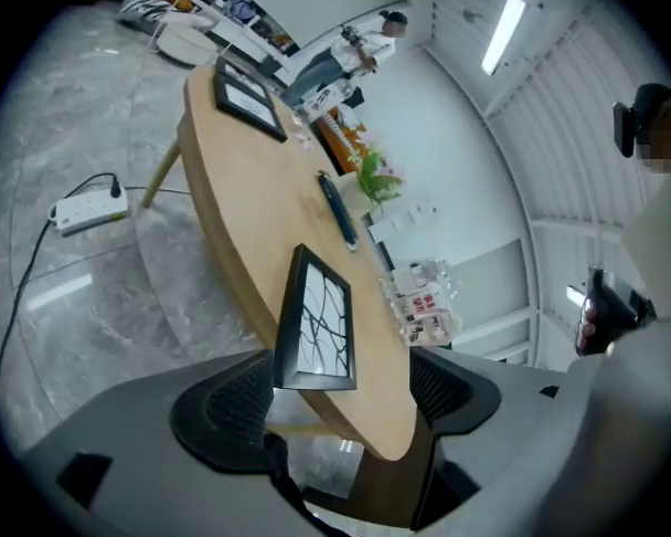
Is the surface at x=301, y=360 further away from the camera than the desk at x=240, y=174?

No.

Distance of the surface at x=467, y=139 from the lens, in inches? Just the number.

74.2

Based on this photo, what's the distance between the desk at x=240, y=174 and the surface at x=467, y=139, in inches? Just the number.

137.5

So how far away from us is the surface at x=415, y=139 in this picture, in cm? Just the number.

221.1

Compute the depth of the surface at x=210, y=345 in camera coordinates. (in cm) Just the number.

41.4

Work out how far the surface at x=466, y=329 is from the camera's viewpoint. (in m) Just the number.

2.858

